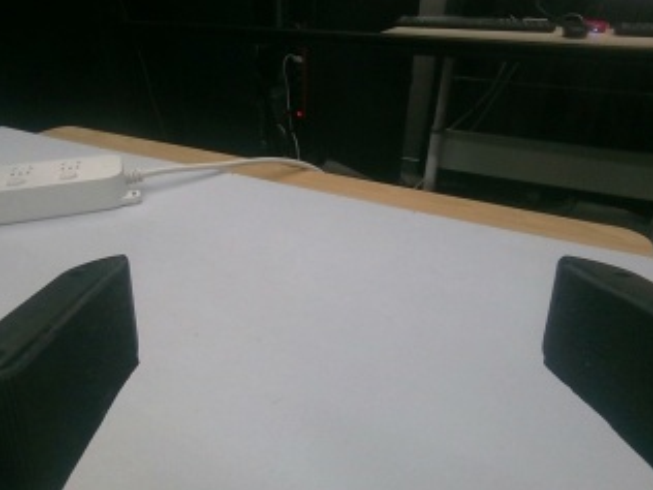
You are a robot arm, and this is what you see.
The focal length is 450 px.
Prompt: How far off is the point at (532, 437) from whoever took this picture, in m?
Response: 0.216 meters

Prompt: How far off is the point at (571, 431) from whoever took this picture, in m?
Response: 0.221 meters

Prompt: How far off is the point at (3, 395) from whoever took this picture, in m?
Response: 0.051 meters

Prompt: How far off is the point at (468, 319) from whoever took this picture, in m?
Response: 0.289 meters

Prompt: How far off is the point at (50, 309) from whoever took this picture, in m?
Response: 0.065 meters

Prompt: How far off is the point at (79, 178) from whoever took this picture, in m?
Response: 0.384 meters

